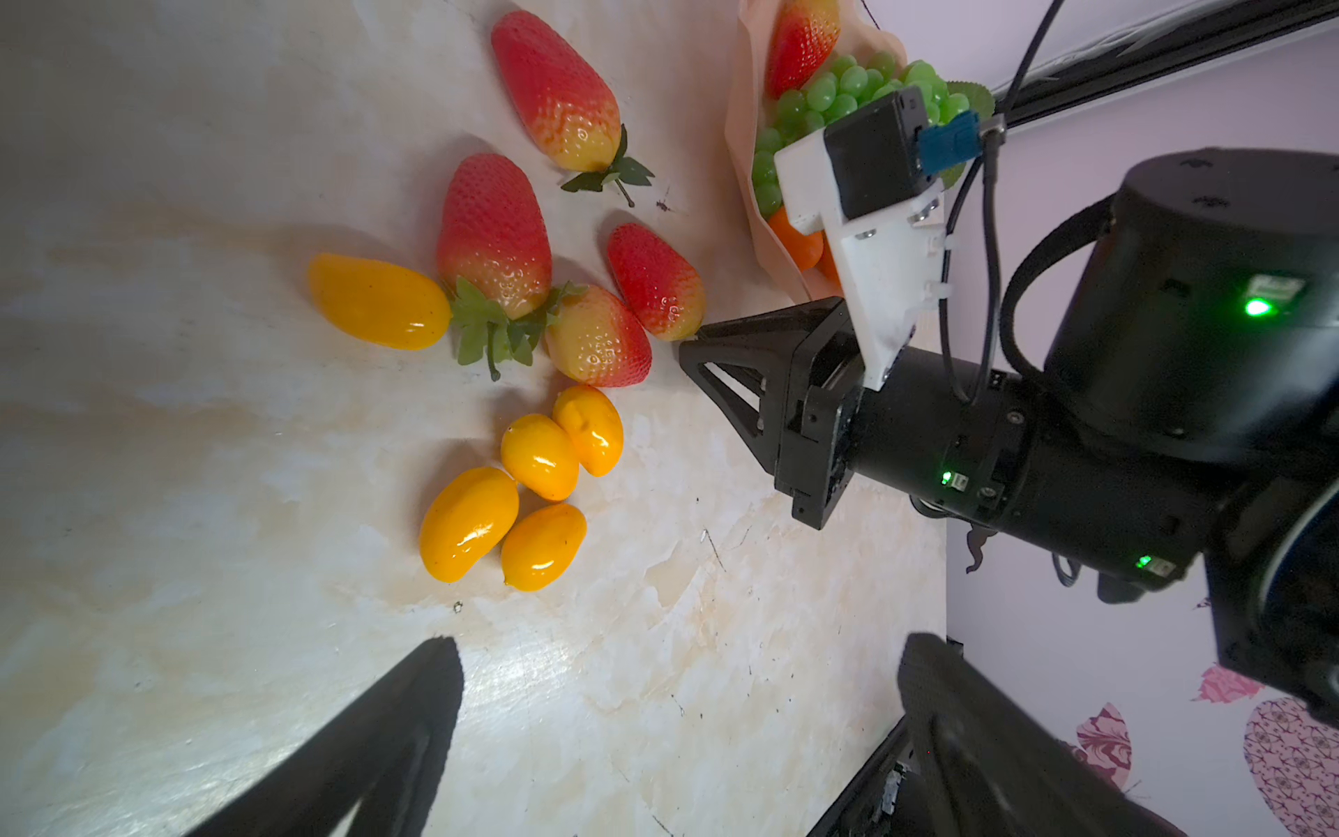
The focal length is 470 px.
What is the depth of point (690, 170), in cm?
27.7
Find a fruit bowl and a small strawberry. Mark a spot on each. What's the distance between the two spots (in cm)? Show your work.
Fruit bowl: at (862, 39), depth: about 34.8 cm
Small strawberry: at (597, 341), depth: about 18.9 cm
Offset in the image plane: about 28.7 cm
Depth offset = 34.8 - 18.9 = 15.9 cm
Straight-line distance = sqrt(offset in the image plane^2 + depth offset^2) = sqrt(28.7^2 + 15.9^2) = 32.8 cm
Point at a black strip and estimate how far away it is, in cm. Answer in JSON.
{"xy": [1039, 102], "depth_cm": 66.9}
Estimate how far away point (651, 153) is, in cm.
25.4
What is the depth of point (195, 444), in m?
0.126
